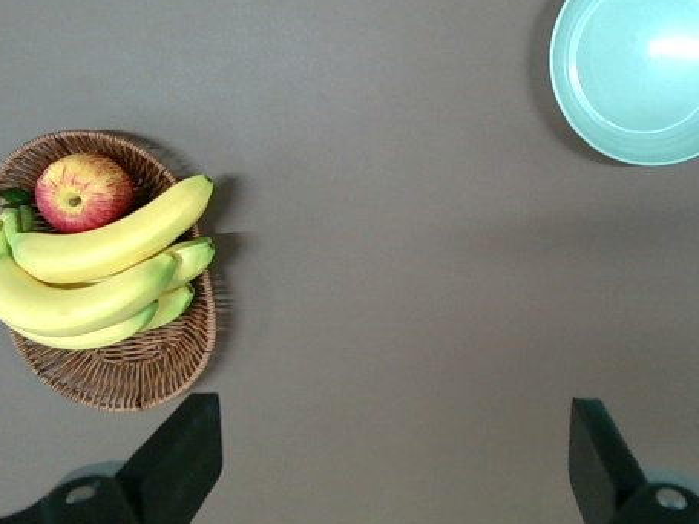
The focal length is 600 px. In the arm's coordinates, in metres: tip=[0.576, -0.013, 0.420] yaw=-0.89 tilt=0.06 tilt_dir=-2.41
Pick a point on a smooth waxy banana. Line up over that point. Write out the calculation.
Smooth waxy banana: at (108, 250)
Spot straight below the gripper: (422, 208)
Gap right in the picture ≈ -0.263 m
Gap up in the picture ≈ -0.018 m
Picture right, in the arm's axes = (cos(yaw), sin(yaw)) = (cos(-0.89), sin(-0.89)) = (0.629, -0.777)
Picture up, in the arm's axes = (-sin(yaw), cos(yaw)) = (0.777, 0.629)
Move = gap right × picture right + gap up × picture up = -0.263 × (0.629, -0.777) + (-0.018) × (0.777, 0.629) = (-0.179, 0.193) m
New position = tip + move = (0.576, -0.013) + (-0.179, 0.193) = (0.397, 0.180) m
Length of the move = √((-0.179)² + 0.193²) = 0.263 m
Lined up already (within 0.02 m)? 0.263 ≥ 0.02, so no
